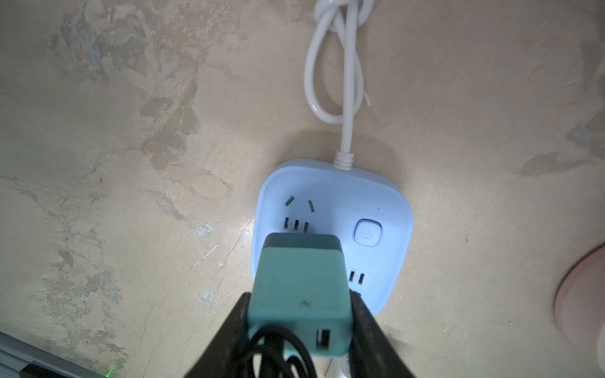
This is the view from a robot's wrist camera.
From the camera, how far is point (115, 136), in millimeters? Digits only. 172
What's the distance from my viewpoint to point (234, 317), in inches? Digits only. 3.0
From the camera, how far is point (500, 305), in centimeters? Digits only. 16.4
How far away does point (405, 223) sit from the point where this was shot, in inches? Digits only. 4.9
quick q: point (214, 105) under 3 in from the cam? no
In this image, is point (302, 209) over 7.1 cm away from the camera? yes
